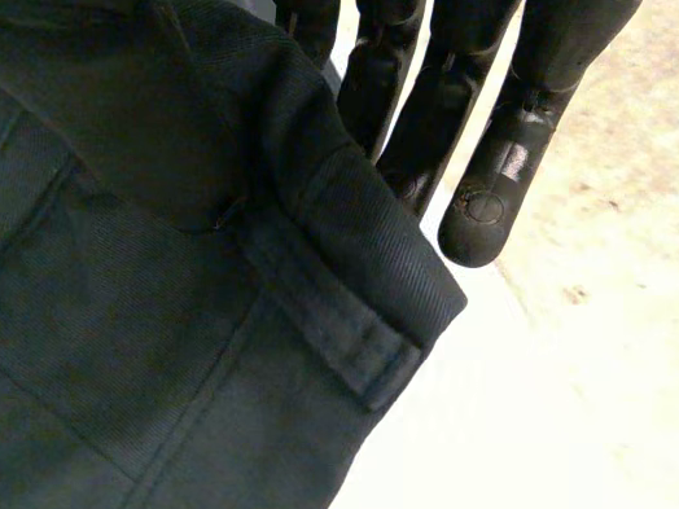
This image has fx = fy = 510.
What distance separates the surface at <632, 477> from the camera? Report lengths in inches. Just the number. 25.4
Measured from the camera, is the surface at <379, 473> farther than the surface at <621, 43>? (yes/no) No.
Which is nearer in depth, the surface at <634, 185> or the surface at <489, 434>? surface at <489, 434>
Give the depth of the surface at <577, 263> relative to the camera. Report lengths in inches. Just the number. 26.4
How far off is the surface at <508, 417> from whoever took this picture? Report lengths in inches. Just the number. 18.4
